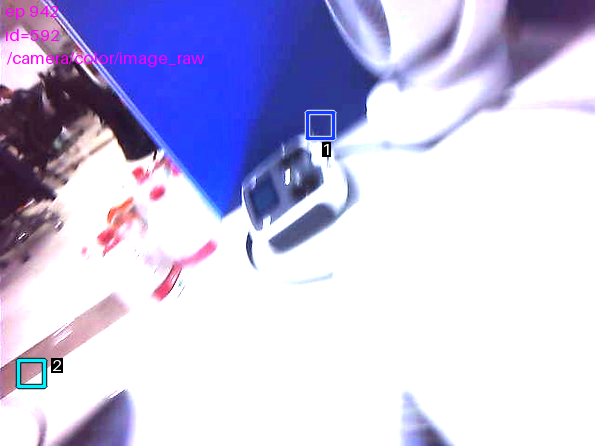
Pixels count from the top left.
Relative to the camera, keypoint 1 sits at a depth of 28.6 inches.
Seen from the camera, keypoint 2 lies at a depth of 86.5 inches.
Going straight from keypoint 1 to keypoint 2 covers 89.3 inches.
